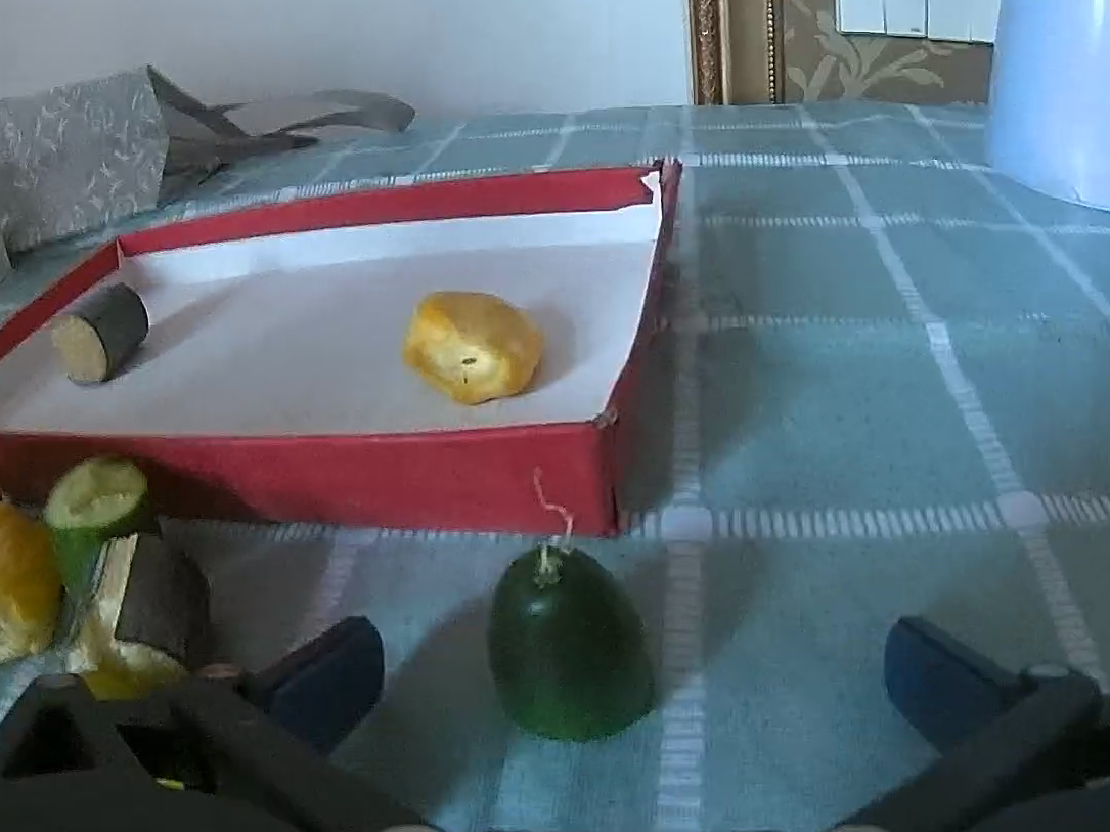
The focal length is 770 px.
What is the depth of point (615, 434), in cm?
18.2
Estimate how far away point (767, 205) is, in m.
0.380
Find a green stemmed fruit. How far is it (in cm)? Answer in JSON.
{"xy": [571, 658], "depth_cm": 13.2}
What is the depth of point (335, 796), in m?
0.063
